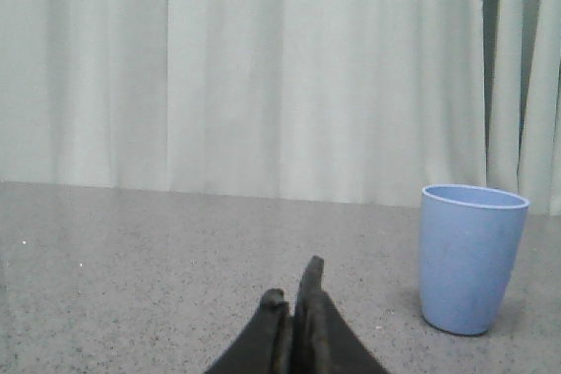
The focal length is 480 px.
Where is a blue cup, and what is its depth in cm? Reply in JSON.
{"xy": [471, 225], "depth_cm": 34.4}
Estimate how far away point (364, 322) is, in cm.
39.1
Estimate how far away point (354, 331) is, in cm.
37.5
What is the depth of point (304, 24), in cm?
73.6
